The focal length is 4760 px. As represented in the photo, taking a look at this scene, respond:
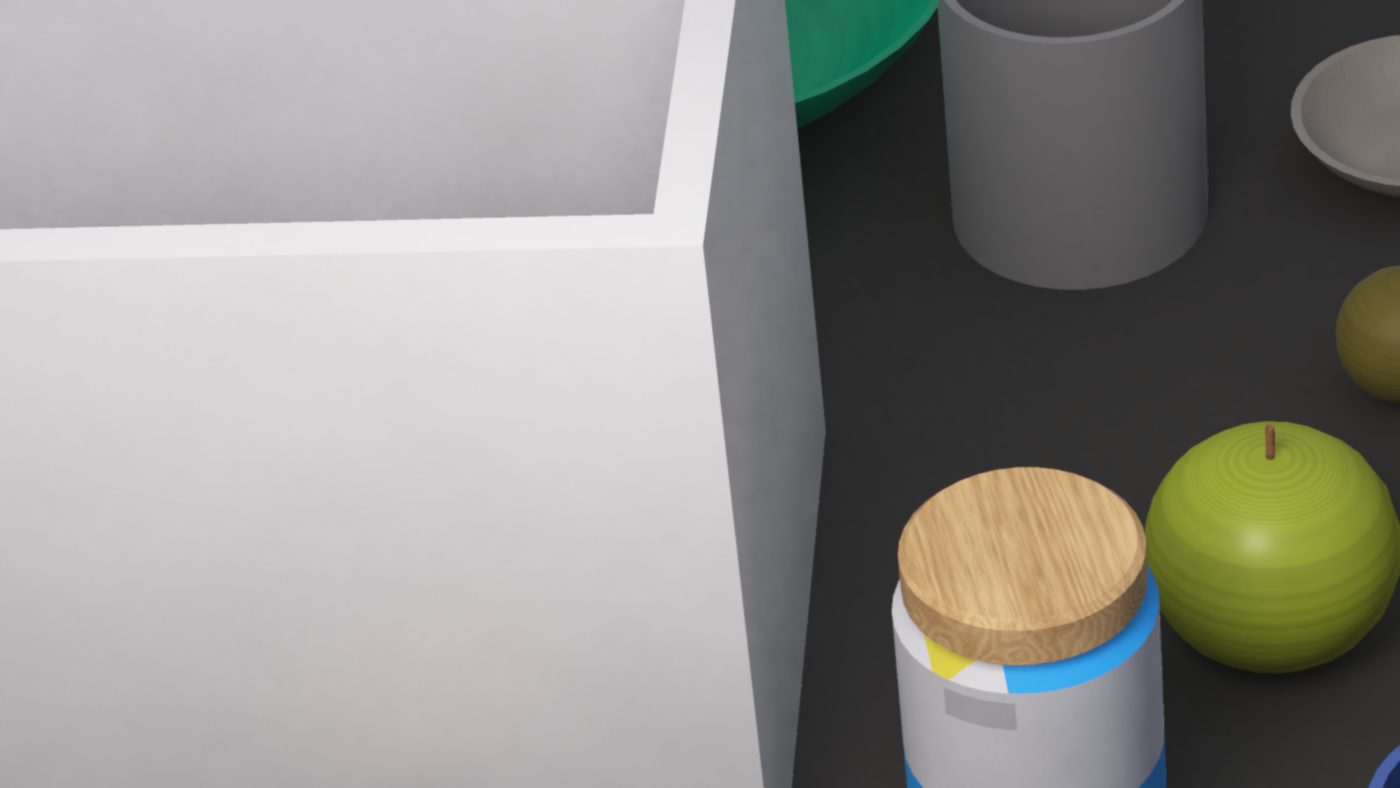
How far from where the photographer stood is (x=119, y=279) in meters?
1.111

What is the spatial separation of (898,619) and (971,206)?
0.930ft

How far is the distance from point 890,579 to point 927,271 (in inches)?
5.54

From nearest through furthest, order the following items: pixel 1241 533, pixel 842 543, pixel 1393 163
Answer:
pixel 1241 533
pixel 842 543
pixel 1393 163

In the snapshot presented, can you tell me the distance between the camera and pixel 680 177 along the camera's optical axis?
111.2 cm

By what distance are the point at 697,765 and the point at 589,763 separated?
1.08 inches

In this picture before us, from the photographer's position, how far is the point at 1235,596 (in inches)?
49.12

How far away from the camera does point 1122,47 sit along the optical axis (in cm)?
137.1

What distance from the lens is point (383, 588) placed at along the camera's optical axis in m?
1.166

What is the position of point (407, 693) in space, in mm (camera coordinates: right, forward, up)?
(-73, 1187, -75)

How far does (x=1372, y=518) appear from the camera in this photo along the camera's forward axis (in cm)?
125.4

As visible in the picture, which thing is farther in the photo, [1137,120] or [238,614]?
[1137,120]

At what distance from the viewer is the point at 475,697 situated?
1186 millimetres

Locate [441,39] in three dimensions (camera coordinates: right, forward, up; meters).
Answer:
(-0.070, 1.290, 0.096)

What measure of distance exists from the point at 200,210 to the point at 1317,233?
341mm

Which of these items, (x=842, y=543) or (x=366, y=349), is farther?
(x=842, y=543)

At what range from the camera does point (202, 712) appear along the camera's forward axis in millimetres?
1197
